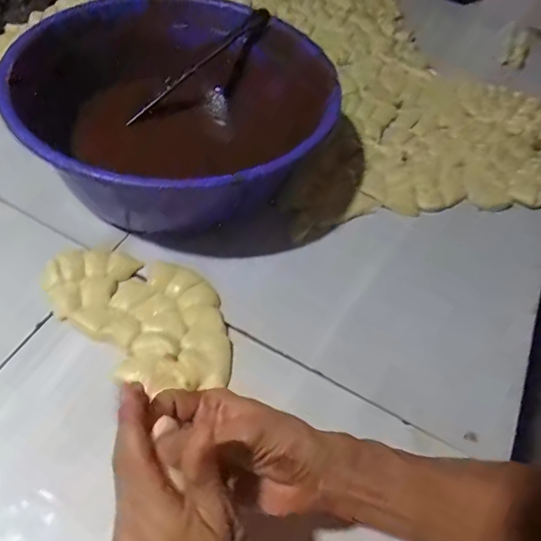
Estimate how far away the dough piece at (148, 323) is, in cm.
53.0
